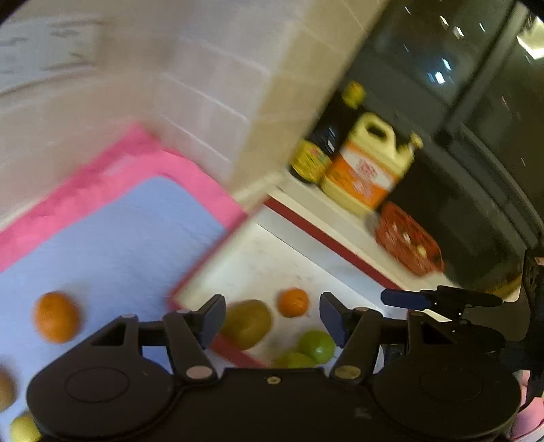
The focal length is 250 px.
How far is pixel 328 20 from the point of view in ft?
0.892

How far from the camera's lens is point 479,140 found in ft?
1.350

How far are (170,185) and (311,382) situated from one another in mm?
393

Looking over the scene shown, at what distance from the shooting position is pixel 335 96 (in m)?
0.503

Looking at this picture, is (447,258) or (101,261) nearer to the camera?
(101,261)

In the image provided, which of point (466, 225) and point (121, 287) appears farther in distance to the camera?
point (466, 225)

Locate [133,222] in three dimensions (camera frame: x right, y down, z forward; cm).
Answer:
(-21.4, -1.7, 34.3)

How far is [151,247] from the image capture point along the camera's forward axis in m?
0.331

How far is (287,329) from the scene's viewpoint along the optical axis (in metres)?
0.332

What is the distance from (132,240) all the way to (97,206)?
0.291 ft

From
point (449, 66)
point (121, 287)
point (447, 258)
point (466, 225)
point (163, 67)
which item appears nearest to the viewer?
point (121, 287)

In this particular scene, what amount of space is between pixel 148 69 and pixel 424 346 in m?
0.460

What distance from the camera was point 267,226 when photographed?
1.419ft

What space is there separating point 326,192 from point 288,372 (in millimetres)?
589

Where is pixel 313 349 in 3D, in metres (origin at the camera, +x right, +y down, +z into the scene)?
(0.049, 0.147, 0.294)

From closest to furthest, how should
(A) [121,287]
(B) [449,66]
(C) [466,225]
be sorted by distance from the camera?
1. (A) [121,287]
2. (B) [449,66]
3. (C) [466,225]

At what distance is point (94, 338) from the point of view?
0.067 m

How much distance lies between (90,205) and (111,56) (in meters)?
0.227

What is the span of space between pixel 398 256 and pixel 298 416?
0.595 m

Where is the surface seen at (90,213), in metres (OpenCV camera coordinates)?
(-0.281, -0.030, 0.313)

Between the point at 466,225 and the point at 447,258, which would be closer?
the point at 466,225

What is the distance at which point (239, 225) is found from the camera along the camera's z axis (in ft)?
1.146

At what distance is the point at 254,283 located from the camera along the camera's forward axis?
14.28 inches
